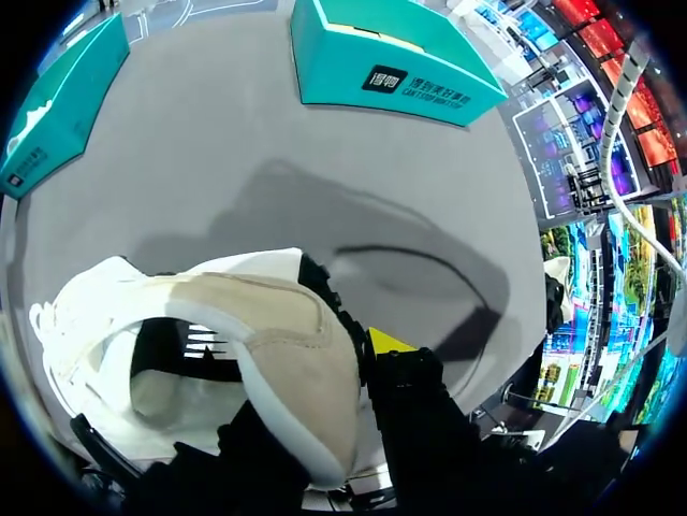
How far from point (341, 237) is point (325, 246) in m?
0.024

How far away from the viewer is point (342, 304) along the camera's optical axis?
0.900ft

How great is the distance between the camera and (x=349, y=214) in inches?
11.54

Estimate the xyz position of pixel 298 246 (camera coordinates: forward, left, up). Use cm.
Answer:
(26.6, 5.8, 0.1)

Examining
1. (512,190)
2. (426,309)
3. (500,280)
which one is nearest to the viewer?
(426,309)

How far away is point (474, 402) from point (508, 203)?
45.1cm

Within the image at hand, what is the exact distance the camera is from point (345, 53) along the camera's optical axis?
0.200m

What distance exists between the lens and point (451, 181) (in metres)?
0.369

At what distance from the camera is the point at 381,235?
0.305 metres

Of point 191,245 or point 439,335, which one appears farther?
point 439,335

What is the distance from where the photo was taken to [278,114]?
276 millimetres

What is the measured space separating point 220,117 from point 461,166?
16.78 inches

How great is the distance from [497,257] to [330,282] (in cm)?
34.8

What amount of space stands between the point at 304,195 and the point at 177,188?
0.169m

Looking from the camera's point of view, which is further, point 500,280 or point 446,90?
point 500,280

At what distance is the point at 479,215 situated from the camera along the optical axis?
385 millimetres

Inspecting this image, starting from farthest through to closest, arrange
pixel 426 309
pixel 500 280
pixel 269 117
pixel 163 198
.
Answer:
pixel 500 280, pixel 426 309, pixel 269 117, pixel 163 198

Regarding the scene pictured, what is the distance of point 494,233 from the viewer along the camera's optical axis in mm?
398

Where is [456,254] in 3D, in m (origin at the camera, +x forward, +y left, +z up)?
(0.349, -0.181, -0.011)

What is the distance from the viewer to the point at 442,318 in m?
0.323

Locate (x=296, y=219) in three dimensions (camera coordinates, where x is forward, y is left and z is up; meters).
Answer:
(0.269, 0.062, 0.033)

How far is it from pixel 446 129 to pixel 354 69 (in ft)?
0.814

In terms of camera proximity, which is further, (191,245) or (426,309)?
(426,309)
